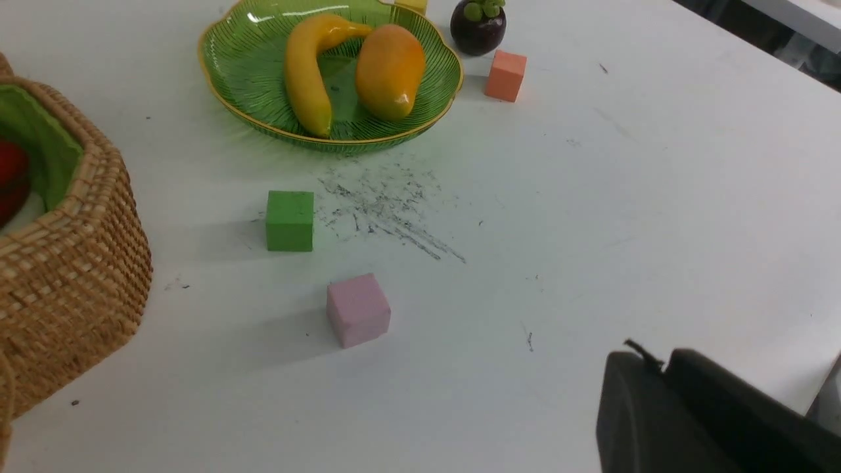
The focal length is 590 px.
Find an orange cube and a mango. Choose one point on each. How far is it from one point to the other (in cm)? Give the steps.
Orange cube: at (509, 63), depth ~ 63.8 cm
Mango: at (389, 61), depth ~ 55.9 cm
Gap in the image plane ~ 12.6 cm
Depth gap = 63.8 - 55.9 = 7.9 cm
Total distance = sqrt(gap in the image plane**2 + depth gap**2) = sqrt(12.6**2 + 7.9**2) = 14.9 cm
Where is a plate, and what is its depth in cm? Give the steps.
Location: (244, 40)
Edges: (205, 76), (463, 76)
Apparent size = 463 - 205 = 258 px
Physical size ~ 24.5 cm
Depth = focal length * physical size / apparent size = 590 * 24.5 / 258 = 56.0 cm
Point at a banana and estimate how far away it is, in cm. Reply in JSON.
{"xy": [325, 30], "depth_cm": 59.5}
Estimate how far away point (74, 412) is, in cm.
36.4
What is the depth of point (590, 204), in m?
0.586
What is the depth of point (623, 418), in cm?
10.0
